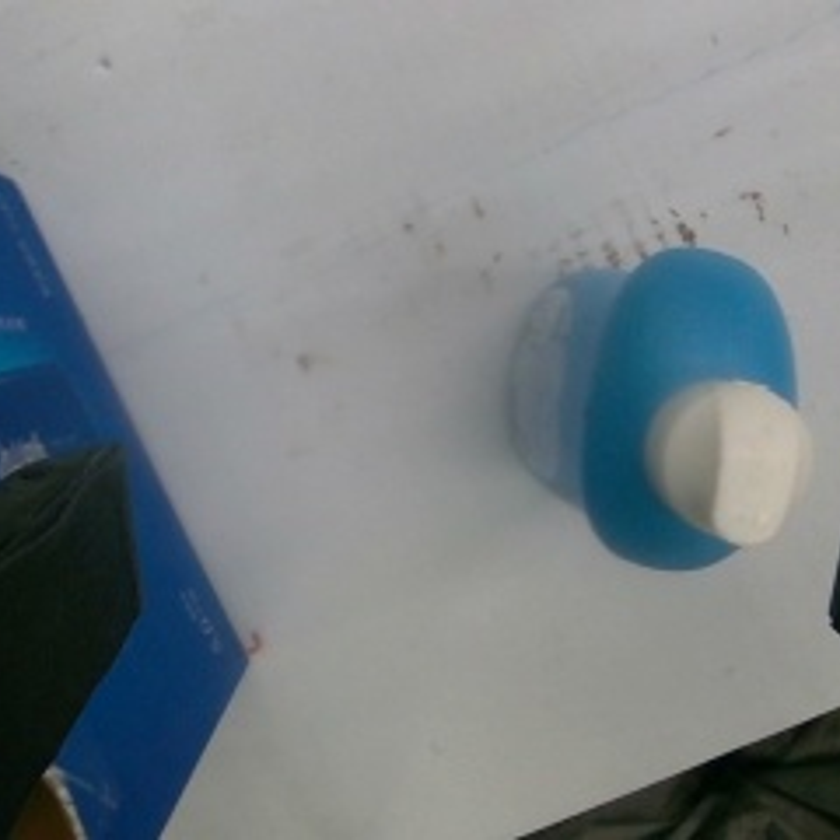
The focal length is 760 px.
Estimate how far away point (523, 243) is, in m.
0.34
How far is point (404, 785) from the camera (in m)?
0.37
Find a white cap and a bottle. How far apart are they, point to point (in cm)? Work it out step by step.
White cap: at (729, 446), depth ≈ 15.4 cm
Bottle: at (656, 425), depth ≈ 17.2 cm
Offset in the image plane ≈ 1.0 cm
Depth offset = 17.2 − 15.4 = 1.8 cm
Straight-line distance = √(offset in the image plane² + depth offset²) = √(1.0² + 1.8²) = 2.1 cm
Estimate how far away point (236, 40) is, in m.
0.33
